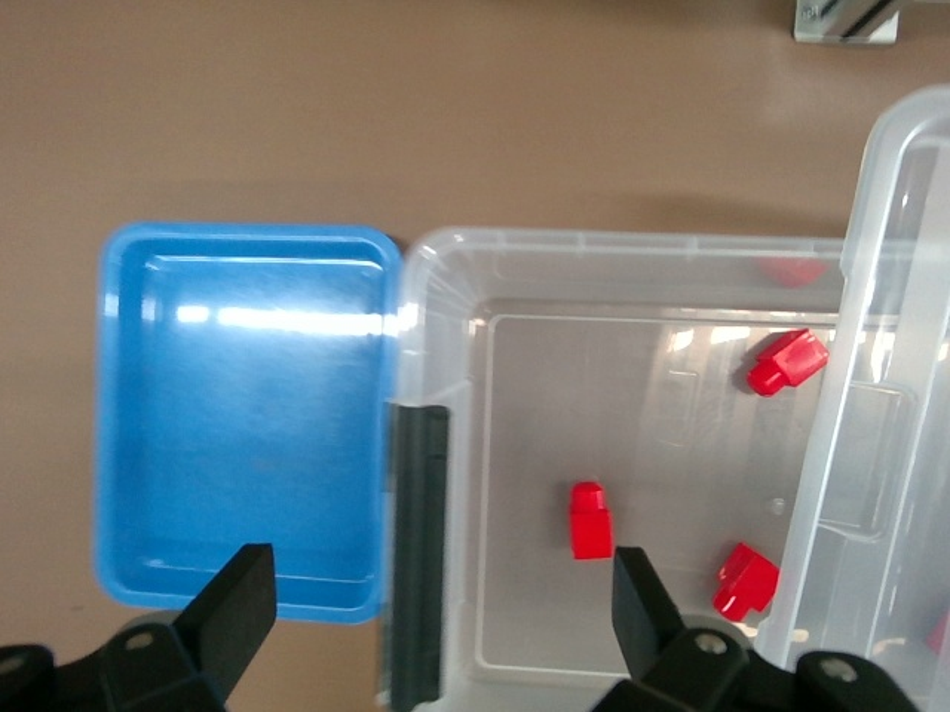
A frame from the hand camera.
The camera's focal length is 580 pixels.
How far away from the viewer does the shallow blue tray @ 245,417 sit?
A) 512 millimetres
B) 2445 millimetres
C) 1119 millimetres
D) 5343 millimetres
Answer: A) 512 millimetres
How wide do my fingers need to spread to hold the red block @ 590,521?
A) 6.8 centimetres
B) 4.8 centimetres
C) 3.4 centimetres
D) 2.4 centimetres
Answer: C) 3.4 centimetres
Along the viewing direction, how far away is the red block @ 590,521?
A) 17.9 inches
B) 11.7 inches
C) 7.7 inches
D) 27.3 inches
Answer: A) 17.9 inches
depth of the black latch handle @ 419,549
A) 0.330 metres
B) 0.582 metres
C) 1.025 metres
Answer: A) 0.330 metres
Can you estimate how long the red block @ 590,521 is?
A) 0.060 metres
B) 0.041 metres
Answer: A) 0.060 metres
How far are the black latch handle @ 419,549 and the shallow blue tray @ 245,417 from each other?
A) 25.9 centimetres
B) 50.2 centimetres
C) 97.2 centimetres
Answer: A) 25.9 centimetres
